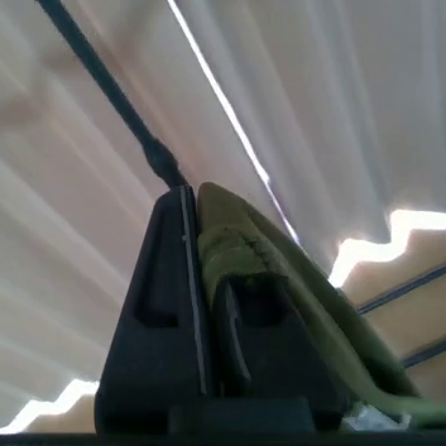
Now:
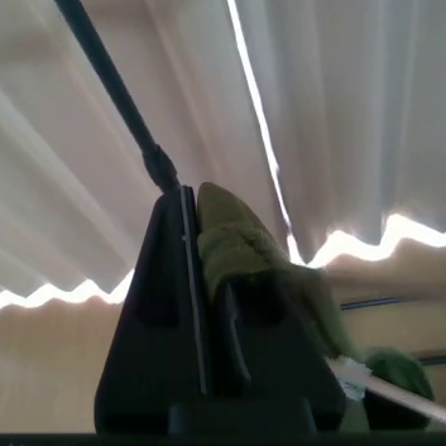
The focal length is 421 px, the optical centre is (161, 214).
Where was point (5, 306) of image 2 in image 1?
[34, 419]
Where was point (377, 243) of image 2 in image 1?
[388, 240]
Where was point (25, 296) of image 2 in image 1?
[54, 400]
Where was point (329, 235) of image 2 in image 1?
[340, 246]
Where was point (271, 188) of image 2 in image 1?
[269, 202]
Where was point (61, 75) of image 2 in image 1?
[49, 133]
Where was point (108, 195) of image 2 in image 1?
[114, 251]
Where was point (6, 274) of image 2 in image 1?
[31, 378]
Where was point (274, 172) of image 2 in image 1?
[267, 184]
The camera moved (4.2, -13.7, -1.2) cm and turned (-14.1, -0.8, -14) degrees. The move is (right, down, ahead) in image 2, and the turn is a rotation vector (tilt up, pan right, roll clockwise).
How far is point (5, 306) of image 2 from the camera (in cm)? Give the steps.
In image 1: (34, 419)
Lens distortion: small
With the camera's turn undone = (34, 419) rotated by (14.1, 0.8, 14) degrees = (19, 271)
Shift in y = 271 - 306 = -35 px
Pixels from centre = 271 - 214 = 57 px
Depth = (focal length × move down - pixels from centre × move ahead) / shift = (421 × (-13.7) - 57 × (-1.2)) / (-35) = (-5767.7 - (-68.4)) / (-35) = -5699.3 / (-35) = 162.8 cm
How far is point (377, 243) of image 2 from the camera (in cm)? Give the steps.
In image 1: (388, 240)
Lens distortion: small
With the camera's turn undone = (388, 240) rotated by (14.1, 0.8, 14) degrees = (395, 192)
Shift in y = 192 - 243 = -51 px
Pixels from centre = 192 - 214 = -22 px
Depth = (focal length × move down - pixels from centre × move ahead) / shift = (421 × (-13.7) - (-22) × (-1.2)) / (-51) = (-5767.7 - 26.4) / (-51) = -5794.1 / (-51) = 113.6 cm
